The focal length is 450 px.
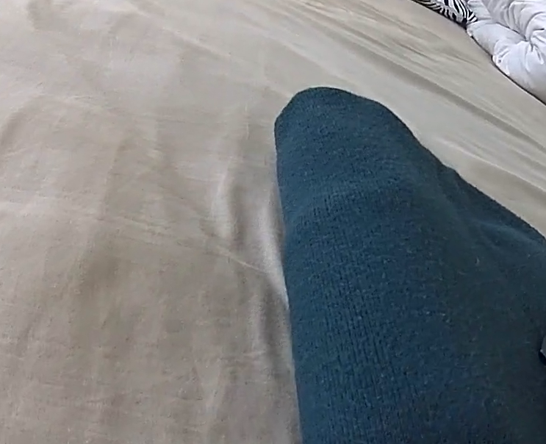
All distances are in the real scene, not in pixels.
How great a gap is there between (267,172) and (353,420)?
171mm

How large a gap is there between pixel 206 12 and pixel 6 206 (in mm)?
345

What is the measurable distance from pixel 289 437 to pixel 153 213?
0.119 m

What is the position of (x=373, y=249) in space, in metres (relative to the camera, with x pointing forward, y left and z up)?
(0.171, -0.039, -0.010)

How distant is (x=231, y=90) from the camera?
1.081 ft

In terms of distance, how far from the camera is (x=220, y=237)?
0.216m

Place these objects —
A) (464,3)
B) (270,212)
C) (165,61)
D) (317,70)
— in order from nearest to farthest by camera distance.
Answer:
(270,212) → (165,61) → (317,70) → (464,3)

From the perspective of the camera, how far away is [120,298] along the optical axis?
16.9 cm

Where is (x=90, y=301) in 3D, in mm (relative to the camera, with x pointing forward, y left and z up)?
(161, 71, -26)

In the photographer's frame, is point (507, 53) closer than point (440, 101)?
No

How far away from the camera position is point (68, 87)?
0.850 ft

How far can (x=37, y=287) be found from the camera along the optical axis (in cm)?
15.4

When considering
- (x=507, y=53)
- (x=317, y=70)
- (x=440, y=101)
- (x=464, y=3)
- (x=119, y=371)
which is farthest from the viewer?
(x=464, y=3)

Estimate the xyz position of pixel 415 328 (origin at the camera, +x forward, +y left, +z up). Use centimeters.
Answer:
(14.4, -4.9, -3.6)

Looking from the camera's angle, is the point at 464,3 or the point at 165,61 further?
the point at 464,3

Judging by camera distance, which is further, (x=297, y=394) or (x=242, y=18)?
(x=242, y=18)

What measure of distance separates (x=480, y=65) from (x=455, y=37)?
8.18 inches

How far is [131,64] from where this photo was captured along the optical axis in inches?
12.04

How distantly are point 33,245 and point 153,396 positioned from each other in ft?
0.267

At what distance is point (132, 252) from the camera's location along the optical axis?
188 millimetres

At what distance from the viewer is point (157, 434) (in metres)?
0.135

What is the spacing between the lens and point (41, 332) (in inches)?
5.59

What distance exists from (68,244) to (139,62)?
18.7 cm
